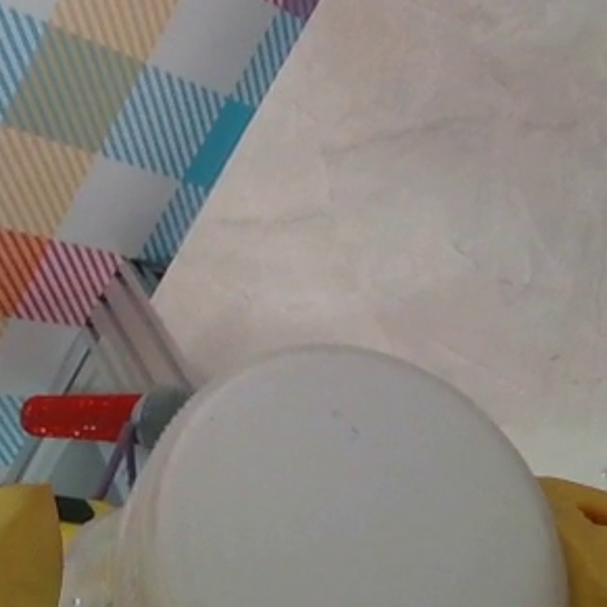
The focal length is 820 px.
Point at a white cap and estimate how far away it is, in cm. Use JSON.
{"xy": [341, 547], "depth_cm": 7.1}
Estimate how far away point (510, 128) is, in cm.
47.3
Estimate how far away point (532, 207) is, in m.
0.451
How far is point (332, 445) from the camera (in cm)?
7.8
